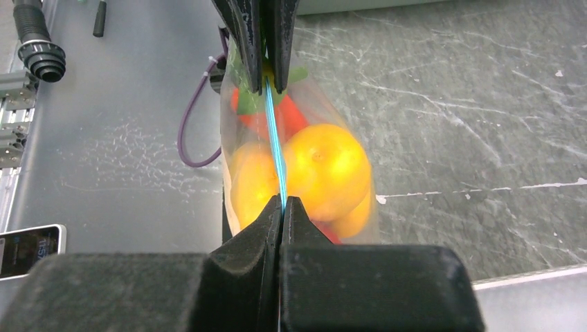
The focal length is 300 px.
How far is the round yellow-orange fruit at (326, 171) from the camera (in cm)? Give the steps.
Physical size ≈ 7.0 cm
Edges: (294, 135), (356, 205)
Size in the image = √((356 - 294)² + (205 - 135)²) = 94 px
Distance from the camera = focal length × physical size / size in the image = 300 × 7.0 / 94 = 22.3 cm
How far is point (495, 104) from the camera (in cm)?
47.7
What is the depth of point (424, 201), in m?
0.448
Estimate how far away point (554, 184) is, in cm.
43.4
